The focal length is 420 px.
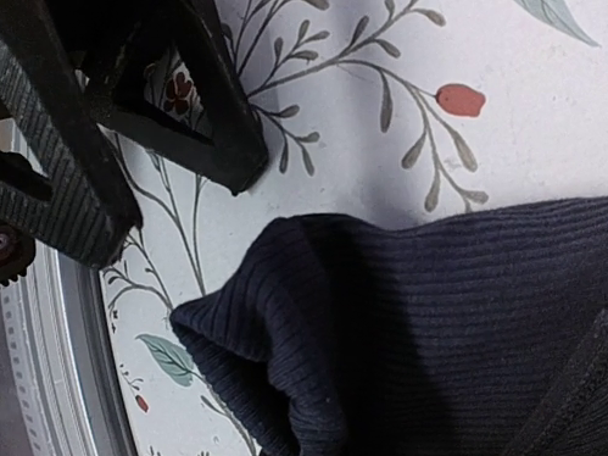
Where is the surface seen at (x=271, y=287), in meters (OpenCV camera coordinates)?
(-0.006, 0.010, 0.070)

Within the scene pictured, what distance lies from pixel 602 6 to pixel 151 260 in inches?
6.09

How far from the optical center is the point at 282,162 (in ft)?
0.36

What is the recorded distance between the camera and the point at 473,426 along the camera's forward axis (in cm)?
7.4

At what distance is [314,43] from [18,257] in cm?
14.1

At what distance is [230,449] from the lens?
0.402ft

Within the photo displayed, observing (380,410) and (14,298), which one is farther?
(14,298)

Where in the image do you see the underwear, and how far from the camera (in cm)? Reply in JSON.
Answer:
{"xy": [458, 327], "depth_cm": 7.7}

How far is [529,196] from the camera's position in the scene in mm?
76

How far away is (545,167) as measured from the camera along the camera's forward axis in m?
0.07

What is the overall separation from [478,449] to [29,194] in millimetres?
101

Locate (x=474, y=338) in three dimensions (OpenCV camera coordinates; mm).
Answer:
(33, 22, 75)

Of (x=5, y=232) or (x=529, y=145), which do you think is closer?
(x=529, y=145)

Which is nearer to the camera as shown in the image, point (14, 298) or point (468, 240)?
point (468, 240)

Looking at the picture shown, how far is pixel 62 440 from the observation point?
0.663 ft

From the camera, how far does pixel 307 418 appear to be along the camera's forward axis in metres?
0.07

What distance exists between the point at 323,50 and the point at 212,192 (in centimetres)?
5.4

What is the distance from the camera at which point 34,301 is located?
21.3cm
